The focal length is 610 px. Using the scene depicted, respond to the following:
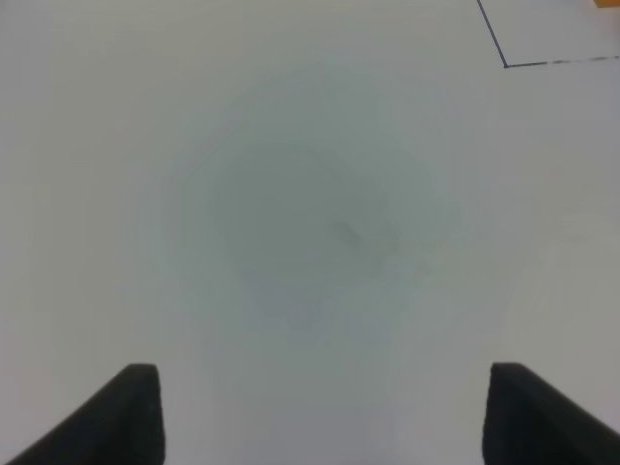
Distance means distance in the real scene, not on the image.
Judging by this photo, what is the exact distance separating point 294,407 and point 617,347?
0.623 feet

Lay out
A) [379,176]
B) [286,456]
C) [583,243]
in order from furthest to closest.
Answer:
[379,176]
[583,243]
[286,456]

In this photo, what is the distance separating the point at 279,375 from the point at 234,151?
0.582 feet

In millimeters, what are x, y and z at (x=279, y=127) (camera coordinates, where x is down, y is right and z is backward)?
(-80, -23, -463)

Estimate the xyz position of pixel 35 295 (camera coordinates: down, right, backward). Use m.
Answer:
(0.040, -0.172, -0.385)

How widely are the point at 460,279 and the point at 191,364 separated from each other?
17.3 centimetres

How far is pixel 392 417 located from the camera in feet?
1.107

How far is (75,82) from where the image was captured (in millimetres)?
492

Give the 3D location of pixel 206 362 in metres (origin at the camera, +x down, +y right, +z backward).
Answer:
(0.076, -0.061, -0.358)

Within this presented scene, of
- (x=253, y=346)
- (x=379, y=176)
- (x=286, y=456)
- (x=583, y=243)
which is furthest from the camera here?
(x=379, y=176)

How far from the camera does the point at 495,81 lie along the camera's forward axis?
485mm

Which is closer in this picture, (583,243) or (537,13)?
(583,243)

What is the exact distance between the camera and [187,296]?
38.3cm

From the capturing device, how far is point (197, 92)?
1.594 ft

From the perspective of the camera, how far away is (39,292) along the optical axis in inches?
15.20

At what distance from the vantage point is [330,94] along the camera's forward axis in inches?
18.95

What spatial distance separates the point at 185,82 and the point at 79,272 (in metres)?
0.183

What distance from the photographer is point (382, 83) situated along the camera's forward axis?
487mm

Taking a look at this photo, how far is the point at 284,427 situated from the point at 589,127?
31.1 centimetres

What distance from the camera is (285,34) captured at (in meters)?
0.523

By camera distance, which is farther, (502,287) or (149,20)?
(149,20)

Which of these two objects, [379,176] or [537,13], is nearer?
[379,176]

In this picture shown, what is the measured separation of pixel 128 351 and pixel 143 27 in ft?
0.994
